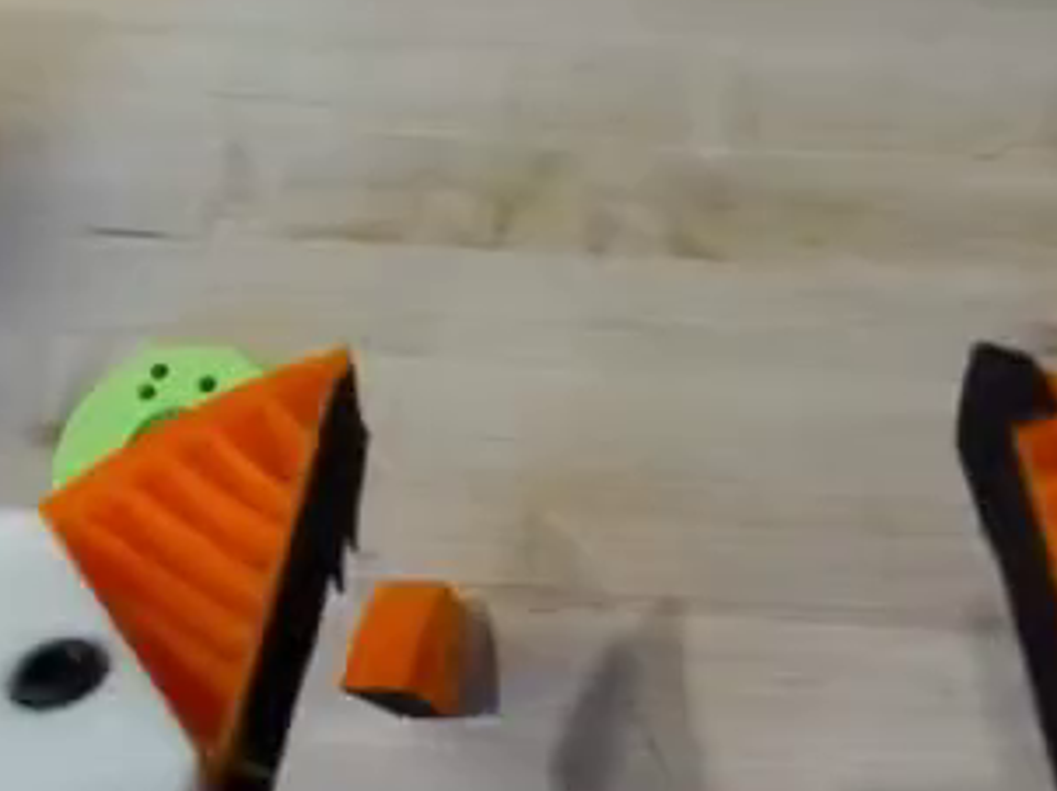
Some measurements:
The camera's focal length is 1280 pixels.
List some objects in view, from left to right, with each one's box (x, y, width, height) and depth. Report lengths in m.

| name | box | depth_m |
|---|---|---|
| green disc | [52, 343, 210, 143] | 0.463 |
| orange block | [340, 581, 129, 137] | 0.373 |

